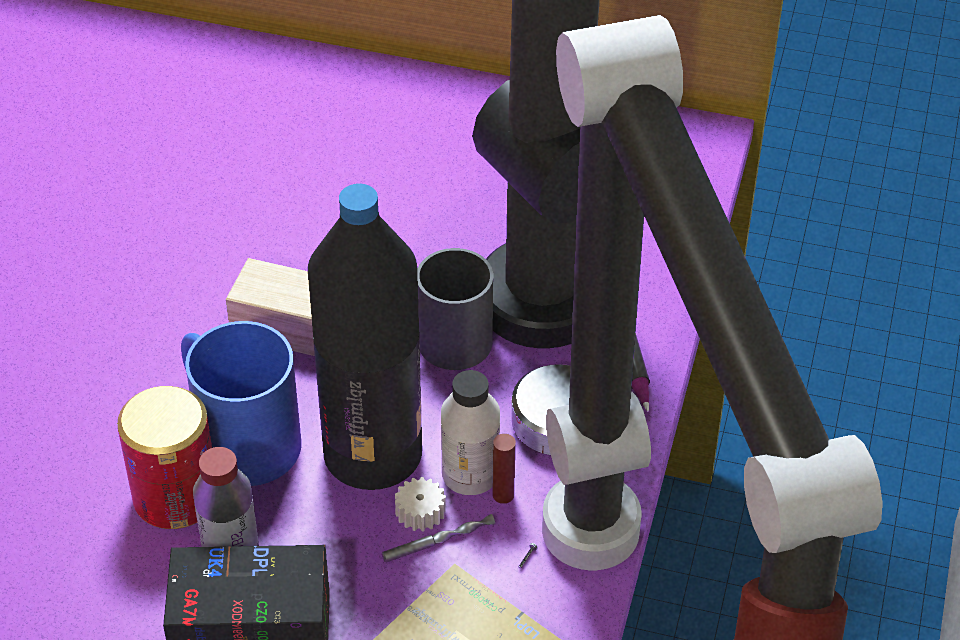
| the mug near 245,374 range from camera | 1.7 m. |
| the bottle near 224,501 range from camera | 1.6 m. |
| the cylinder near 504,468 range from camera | 1.7 m. |
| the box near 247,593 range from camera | 1.6 m. |
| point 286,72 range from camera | 2.1 m. |
